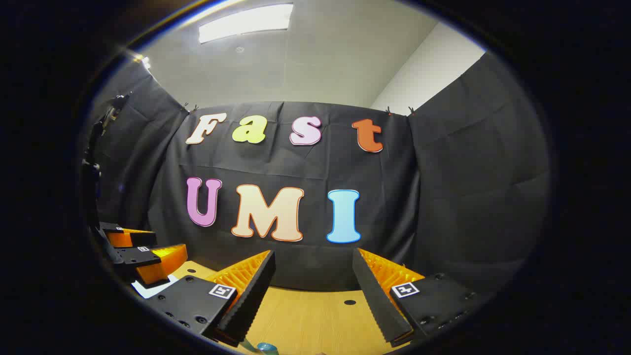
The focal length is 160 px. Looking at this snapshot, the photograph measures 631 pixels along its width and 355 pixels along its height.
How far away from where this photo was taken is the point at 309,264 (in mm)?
704

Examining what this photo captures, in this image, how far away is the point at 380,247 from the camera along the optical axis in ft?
2.45

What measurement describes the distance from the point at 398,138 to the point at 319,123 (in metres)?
0.56

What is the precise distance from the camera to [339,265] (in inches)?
27.82

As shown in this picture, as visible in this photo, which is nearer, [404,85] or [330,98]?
[404,85]

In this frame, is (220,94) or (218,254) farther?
(220,94)

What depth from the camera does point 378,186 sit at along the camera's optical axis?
2.762ft

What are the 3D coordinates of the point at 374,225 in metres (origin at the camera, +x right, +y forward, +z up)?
(0.317, 0.769, -0.264)

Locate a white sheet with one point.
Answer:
(153, 290)

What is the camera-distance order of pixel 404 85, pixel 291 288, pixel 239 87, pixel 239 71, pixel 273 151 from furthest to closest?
pixel 239 87 > pixel 239 71 > pixel 404 85 > pixel 273 151 > pixel 291 288

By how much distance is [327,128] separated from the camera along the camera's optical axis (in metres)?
0.98

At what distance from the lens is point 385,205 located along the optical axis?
0.80 m

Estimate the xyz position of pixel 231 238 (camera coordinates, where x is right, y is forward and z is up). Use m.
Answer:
(-0.448, 0.719, -0.349)

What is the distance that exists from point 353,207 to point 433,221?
1.565ft

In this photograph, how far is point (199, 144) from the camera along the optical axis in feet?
2.88

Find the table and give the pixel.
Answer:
(315, 315)

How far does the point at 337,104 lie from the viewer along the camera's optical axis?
41.60 inches

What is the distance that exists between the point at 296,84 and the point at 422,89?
1.82 meters

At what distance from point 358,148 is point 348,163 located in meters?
0.13
